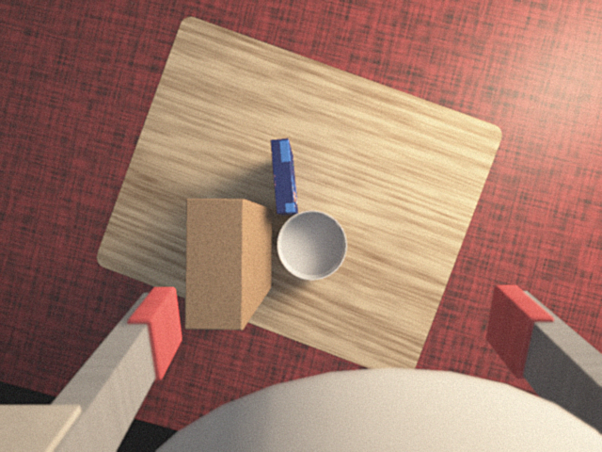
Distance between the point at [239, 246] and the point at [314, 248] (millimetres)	195
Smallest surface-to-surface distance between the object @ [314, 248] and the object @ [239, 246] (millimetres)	11
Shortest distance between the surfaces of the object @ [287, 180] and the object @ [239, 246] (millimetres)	14
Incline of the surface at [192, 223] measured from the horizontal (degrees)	1
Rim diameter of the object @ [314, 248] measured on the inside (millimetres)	78
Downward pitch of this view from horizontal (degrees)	88
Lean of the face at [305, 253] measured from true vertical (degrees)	90
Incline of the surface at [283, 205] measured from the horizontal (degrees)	0
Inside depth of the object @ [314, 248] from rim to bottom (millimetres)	29
